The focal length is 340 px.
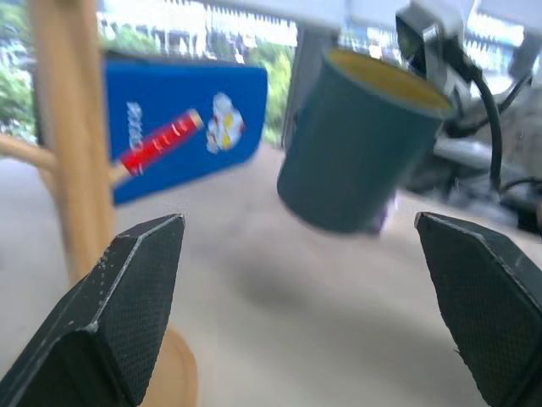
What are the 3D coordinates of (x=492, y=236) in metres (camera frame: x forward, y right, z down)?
(0.070, 0.047, 0.007)

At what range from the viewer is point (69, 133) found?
13.5 centimetres

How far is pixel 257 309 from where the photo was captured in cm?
32.2

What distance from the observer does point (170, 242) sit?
3.56 inches

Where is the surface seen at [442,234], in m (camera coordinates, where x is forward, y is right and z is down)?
(0.086, 0.044, 0.007)

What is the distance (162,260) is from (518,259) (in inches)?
3.02

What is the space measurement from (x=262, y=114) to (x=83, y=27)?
0.500 metres

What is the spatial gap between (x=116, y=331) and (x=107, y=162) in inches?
4.37

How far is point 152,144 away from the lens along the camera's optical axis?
0.588ft

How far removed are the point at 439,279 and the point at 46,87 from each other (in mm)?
147

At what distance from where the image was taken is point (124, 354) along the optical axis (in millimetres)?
62

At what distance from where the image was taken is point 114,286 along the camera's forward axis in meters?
0.061

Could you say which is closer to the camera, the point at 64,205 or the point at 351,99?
the point at 64,205

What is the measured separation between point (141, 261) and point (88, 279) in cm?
1.1

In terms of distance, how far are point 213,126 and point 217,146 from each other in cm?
3.7

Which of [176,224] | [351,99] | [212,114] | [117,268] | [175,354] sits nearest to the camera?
[117,268]

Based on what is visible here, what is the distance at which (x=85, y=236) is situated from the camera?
0.160 meters

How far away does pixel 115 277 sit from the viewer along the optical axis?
62 millimetres

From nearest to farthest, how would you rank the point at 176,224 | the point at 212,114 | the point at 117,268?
the point at 117,268
the point at 176,224
the point at 212,114

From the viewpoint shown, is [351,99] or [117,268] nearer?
[117,268]

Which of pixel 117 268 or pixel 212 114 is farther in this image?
pixel 212 114

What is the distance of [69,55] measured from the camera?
4.85 inches

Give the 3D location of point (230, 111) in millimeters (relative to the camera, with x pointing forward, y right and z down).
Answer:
(535, -63, -150)
